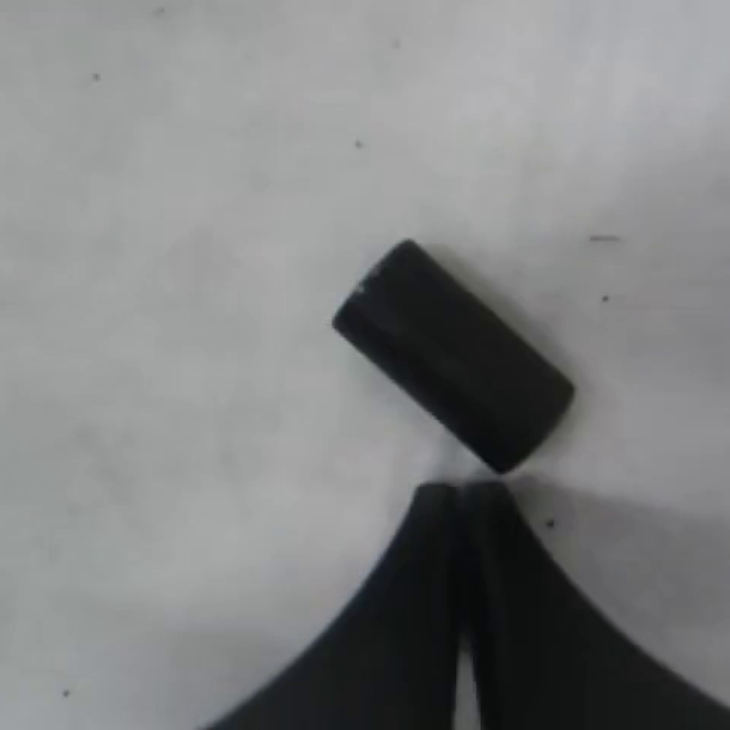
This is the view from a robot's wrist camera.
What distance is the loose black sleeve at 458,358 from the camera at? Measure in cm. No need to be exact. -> approx. 11 centimetres
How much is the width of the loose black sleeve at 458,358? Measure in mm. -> approx. 18 millimetres
